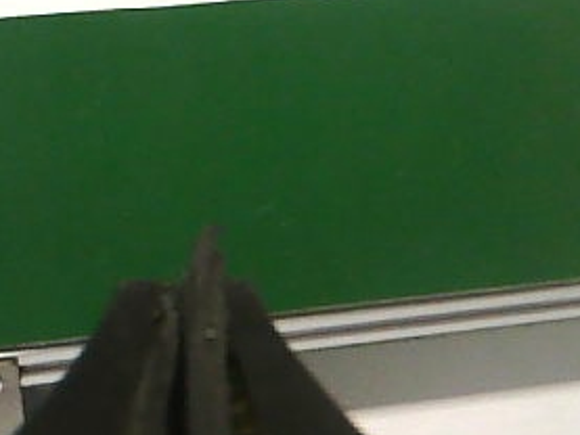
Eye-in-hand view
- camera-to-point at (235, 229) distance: 34.8 centimeters.
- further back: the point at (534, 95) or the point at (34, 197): The point at (534, 95).
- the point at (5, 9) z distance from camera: 49.1 centimeters.
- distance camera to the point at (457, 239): 35.9 centimeters.
